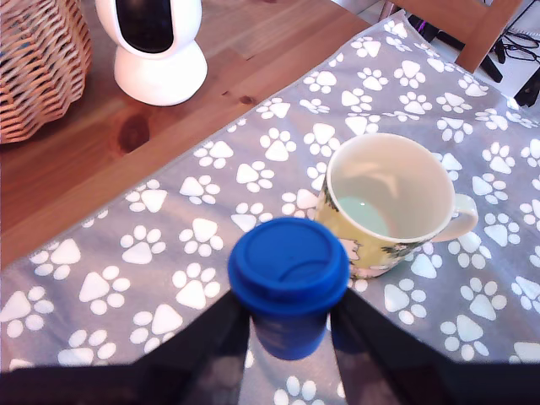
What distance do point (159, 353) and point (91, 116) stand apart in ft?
0.94

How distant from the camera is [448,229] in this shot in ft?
0.87

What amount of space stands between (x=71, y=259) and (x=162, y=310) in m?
0.07

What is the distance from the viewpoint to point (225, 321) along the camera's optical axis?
99 millimetres

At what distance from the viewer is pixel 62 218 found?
0.891 ft

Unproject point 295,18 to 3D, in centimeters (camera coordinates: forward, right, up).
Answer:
(42.5, 2.9, 20.3)

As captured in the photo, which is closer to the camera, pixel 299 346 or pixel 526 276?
pixel 299 346

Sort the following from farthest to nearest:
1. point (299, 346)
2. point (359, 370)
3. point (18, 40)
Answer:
point (18, 40), point (299, 346), point (359, 370)

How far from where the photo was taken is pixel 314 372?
0.774 ft

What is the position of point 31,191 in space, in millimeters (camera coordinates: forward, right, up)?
(280, -172, 8)

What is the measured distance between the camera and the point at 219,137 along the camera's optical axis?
324 mm

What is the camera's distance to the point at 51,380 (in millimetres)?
56

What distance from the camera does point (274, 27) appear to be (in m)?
0.41

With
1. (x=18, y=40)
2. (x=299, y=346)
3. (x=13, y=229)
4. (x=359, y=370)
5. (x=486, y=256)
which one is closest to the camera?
(x=359, y=370)

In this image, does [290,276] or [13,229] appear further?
[13,229]

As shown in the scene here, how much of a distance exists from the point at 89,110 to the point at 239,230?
0.554ft

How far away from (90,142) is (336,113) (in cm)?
21.0

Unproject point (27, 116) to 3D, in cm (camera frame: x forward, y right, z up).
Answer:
(27.6, -17.3, 6.2)

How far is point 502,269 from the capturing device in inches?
11.35

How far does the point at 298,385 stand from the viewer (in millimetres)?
231

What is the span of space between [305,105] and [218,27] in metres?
0.14

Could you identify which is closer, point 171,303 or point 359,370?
point 359,370

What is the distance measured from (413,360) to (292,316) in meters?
0.03
